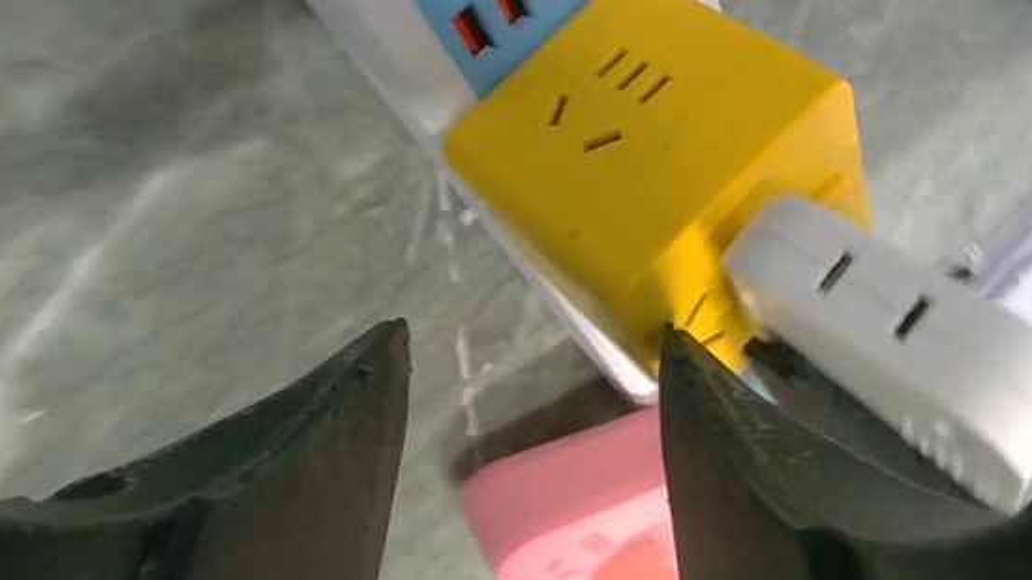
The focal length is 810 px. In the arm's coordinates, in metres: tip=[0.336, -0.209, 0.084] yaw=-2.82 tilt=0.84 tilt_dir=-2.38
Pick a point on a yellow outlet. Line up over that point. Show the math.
Yellow outlet: at (665, 122)
Spot straight below the gripper: (326, 203)
Gap right in the image ≈ 0.028 m
Gap up in the image ≈ 0.036 m
Image right, in the arm's axes = (cos(yaw), sin(yaw)) = (cos(-2.82), sin(-2.82)) = (-0.949, -0.316)
Image up, in the arm's axes = (-sin(yaw), cos(yaw)) = (0.316, -0.949)
Move = gap right × image right + gap up × image up = 0.028 × (-0.949, -0.316) + 0.036 × (0.316, -0.949) = (-0.015, -0.043) m
Goal = tip + move = (0.336, -0.209) + (-0.015, -0.043) = (0.321, -0.252) m
Length of the move = √((-0.015)² + (-0.043)²) = 0.046 m
Lined up to begin with (within 0.02 m)? 0.046 ≥ 0.02, so no
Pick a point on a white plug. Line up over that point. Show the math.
White plug: at (952, 370)
Spot straight below the gripper: (326, 203)
Gap right in the image ≈ 0.018 m
Gap up in the image ≈ 0.022 m, ignoring height (the point only appears below the landing spot because of the viewpoint)
Image right, in the arm's axes = (cos(yaw), sin(yaw)) = (cos(-2.82), sin(-2.82)) = (-0.949, -0.316)
Image up, in the arm's axes = (-sin(yaw), cos(yaw)) = (0.316, -0.949)
Move = gap right × image right + gap up × image up = 0.018 × (-0.949, -0.316) + 0.022 × (0.316, -0.949) = (-0.010, -0.027) m
Goal = tip + move = (0.336, -0.209) + (-0.010, -0.027) = (0.326, -0.236) m
Length of the move = √((-0.010)² + (-0.027)²) = 0.029 m
Lined up to begin with (within 0.02 m)? 0.029 ≥ 0.02, so no
